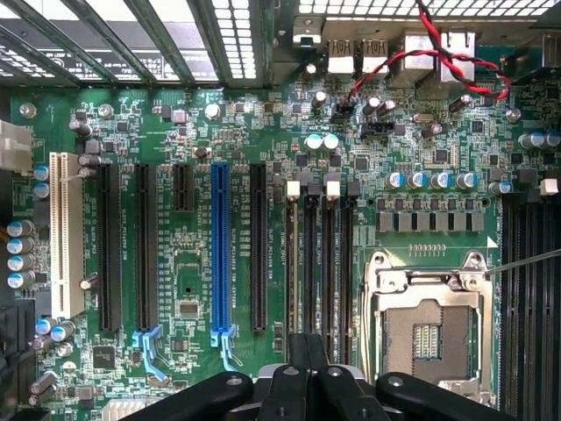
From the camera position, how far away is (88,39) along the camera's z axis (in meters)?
0.187

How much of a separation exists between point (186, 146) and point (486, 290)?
0.621 feet

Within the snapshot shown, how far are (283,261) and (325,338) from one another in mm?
50

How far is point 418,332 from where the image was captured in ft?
0.643

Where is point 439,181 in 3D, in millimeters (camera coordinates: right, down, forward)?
(88, -18, 189)

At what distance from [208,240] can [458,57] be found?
0.146 metres

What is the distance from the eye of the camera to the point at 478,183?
19.7 centimetres

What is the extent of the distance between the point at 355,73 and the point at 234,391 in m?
0.167

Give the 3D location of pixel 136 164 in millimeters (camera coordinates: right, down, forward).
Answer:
(-77, -27, 184)

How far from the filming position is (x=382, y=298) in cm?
19.3

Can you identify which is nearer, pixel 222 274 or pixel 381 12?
pixel 381 12

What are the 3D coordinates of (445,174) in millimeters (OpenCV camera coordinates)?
(92, -22, 190)

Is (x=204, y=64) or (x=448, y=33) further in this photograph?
(x=204, y=64)

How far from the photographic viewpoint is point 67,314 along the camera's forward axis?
6.98 inches

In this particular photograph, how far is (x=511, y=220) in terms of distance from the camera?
0.635ft

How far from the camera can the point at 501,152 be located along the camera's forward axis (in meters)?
0.198

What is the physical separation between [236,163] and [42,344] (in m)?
0.142

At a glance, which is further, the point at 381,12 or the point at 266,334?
the point at 266,334

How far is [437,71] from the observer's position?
0.168 meters

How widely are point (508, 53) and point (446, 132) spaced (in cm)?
5.3

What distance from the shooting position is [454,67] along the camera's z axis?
9.2 cm
